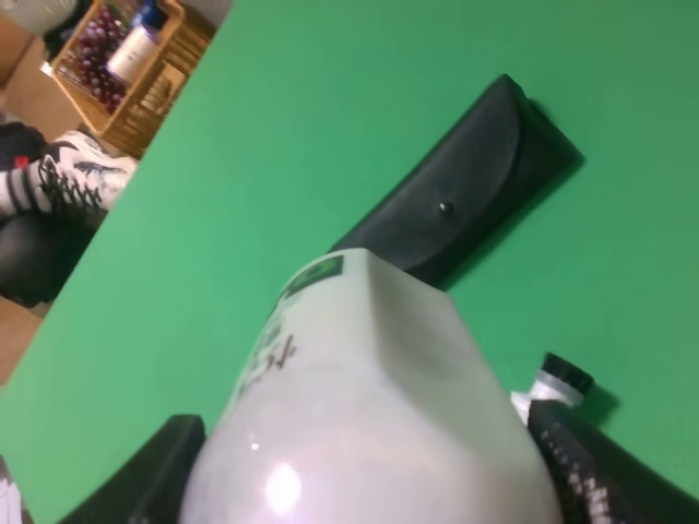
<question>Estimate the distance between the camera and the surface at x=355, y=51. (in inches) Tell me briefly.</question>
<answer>23.4 inches or so.</answer>
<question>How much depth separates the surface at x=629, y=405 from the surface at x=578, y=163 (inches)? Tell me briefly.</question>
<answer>Around 2.5 inches, I think.</answer>
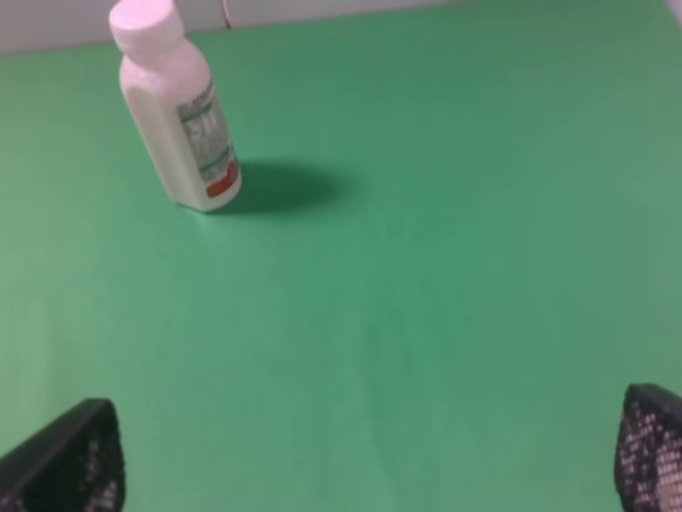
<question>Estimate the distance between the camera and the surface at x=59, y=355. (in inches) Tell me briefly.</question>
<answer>16.6 inches or so.</answer>
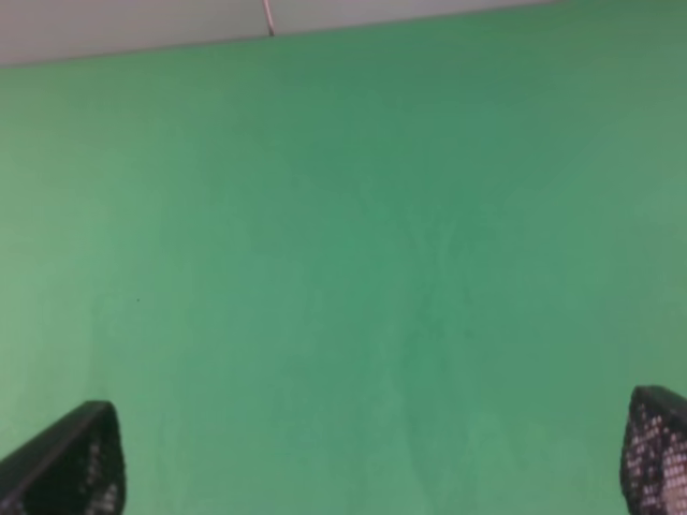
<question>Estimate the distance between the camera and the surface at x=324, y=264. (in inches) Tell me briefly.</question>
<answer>17.9 inches or so.</answer>
